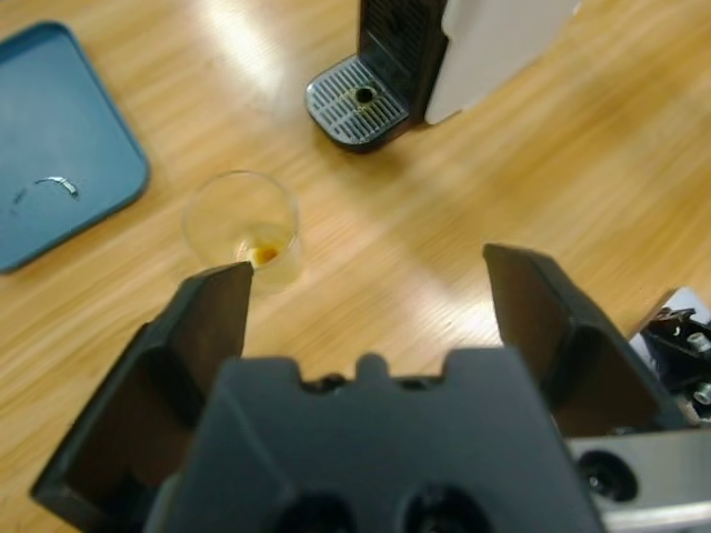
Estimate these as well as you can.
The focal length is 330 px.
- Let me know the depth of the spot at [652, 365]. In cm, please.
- The depth is 29.3 cm.
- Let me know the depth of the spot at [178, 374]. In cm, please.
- The depth is 7.8 cm.
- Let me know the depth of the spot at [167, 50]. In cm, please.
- The depth is 32.9 cm.
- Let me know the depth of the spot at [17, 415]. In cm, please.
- The depth is 24.8 cm.
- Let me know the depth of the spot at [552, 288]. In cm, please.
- The depth is 8.5 cm.
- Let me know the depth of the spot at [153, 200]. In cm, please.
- The depth is 29.4 cm.
